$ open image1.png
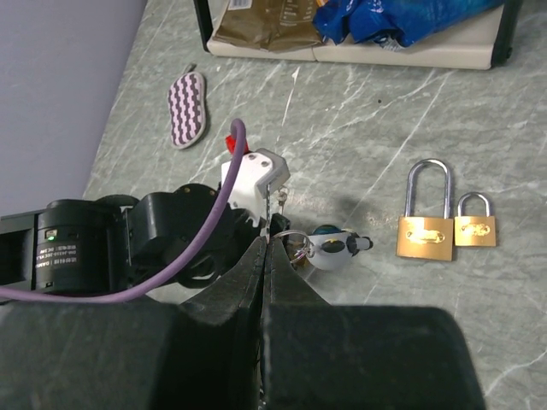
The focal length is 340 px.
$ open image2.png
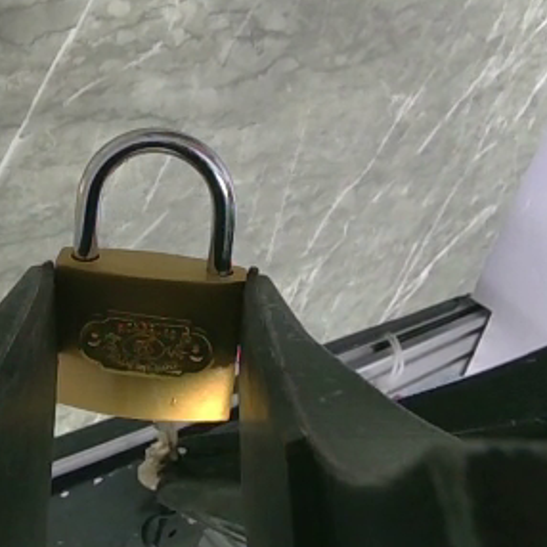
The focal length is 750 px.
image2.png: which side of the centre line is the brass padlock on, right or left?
Left
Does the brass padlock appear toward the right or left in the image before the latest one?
Right
